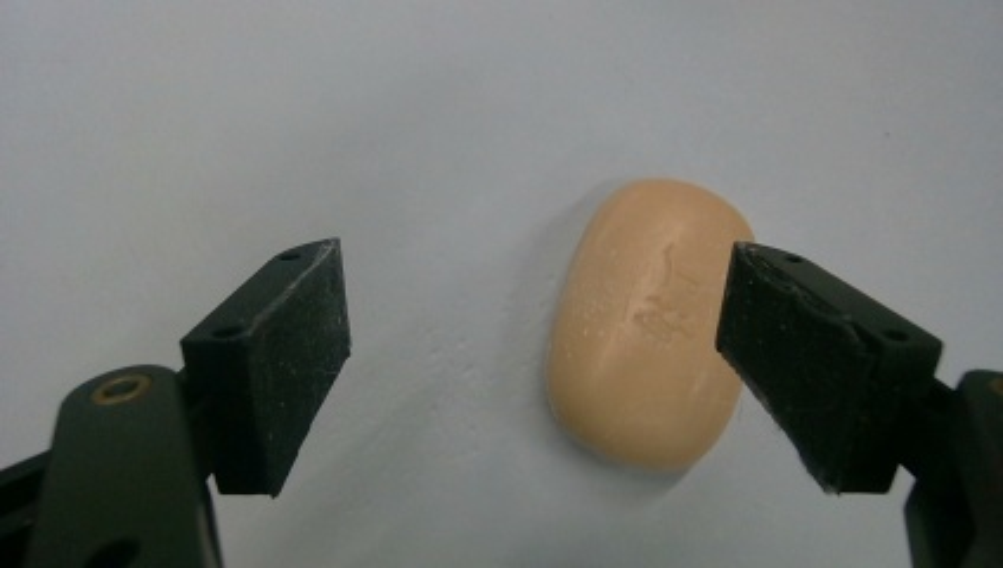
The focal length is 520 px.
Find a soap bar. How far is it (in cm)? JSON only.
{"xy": [644, 325], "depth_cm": 14.4}
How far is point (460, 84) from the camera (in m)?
0.202
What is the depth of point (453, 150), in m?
0.192
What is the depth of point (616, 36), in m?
0.216
